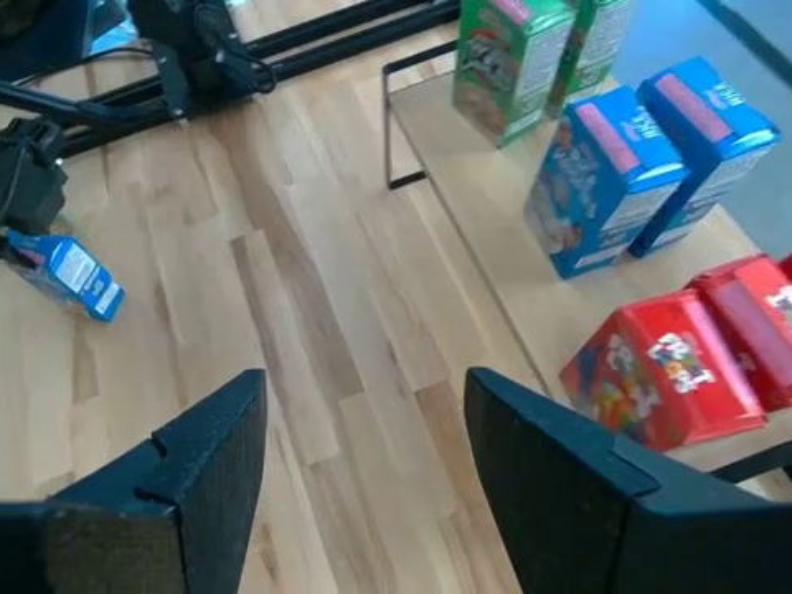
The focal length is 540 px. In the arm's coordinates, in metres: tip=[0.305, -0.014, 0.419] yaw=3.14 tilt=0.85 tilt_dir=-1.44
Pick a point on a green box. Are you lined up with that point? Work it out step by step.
Green box: pixel (512, 30)
Going straight down, the gripper lands at: (402, 533)
Gap right in the picture ≈ 0.102 m
Gap up in the picture ≈ 0.311 m
Picture right, in the arm's axes = (cos(yaw), sin(yaw)) = (cos(3.14), sin(3.14)) = (-1.000, 0.002)
Picture up, in the arm's axes = (-sin(yaw), cos(yaw)) = (-0.002, -1.000)
Move = gap right × picture right + gap up × picture up = 0.102 × (-1.000, 0.002) + 0.311 × (-0.002, -1.000) = (-0.103, -0.311) m
Goal = tip + move = (0.305, -0.014) + (-0.103, -0.311) = (0.202, -0.325) m
Distance to move = √((-0.103)² + (-0.311)²) = 0.328 m
Lined up (within 0.02 m)? 0.328 ≥ 0.02, so no
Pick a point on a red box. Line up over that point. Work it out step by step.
Red box: pixel (654, 380)
Going straight down, the gripper lands at: (402, 533)
Gap right in the picture ≈ 0.132 m
Gap up in the picture ≈ 0.052 m
Picture right, in the arm's axes = (cos(yaw), sin(yaw)) = (cos(3.14), sin(3.14)) = (-1.000, 0.002)
Picture up, in the arm's axes = (-sin(yaw), cos(yaw)) = (-0.002, -1.000)
Move = gap right × picture right + gap up × picture up = 0.132 × (-1.000, 0.002) + 0.052 × (-0.002, -1.000) = (-0.132, -0.052) m
Goal = tip + move = (0.305, -0.014) + (-0.132, -0.052) = (0.173, -0.066) m
Distance to move = √((-0.132)² + (-0.052)²) = 0.142 m
Already lined up (within 0.02 m)? 0.142 ≥ 0.02, so no
